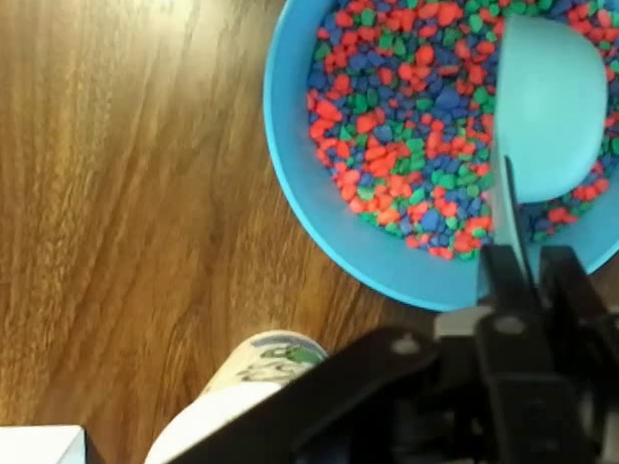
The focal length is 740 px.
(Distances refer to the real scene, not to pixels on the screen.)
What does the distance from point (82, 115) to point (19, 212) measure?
5.6 cm

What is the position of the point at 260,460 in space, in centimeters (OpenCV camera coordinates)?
(-0.6, 2.9, 9.6)

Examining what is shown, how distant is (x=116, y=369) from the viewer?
0.384 m

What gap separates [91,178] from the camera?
369 millimetres

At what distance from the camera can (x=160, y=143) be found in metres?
0.366

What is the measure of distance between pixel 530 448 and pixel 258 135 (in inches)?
11.47

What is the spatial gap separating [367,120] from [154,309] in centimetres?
14.4

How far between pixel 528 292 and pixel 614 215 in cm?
19.4

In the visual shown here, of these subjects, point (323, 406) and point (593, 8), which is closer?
point (323, 406)

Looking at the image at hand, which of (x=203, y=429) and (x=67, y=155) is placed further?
(x=67, y=155)

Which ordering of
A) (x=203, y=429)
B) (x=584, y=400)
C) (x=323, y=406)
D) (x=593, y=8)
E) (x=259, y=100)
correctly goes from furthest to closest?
(x=259, y=100), (x=593, y=8), (x=203, y=429), (x=584, y=400), (x=323, y=406)

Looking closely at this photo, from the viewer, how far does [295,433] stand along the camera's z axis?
0.100 metres

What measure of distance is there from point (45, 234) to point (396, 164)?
0.566 ft

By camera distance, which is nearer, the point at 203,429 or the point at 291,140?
the point at 203,429

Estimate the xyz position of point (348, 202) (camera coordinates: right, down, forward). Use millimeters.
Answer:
(18, -13, 339)

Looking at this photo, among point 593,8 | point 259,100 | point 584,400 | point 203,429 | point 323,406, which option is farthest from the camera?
point 259,100

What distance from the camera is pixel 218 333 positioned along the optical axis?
38.1cm

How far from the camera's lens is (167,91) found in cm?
36.2

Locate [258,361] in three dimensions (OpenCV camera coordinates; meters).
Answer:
(-0.021, 0.054, 0.313)

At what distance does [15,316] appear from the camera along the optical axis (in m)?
0.380

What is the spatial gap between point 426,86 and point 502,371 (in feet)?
0.795

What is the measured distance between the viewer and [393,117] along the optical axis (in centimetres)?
33.5

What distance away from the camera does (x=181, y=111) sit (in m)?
0.364
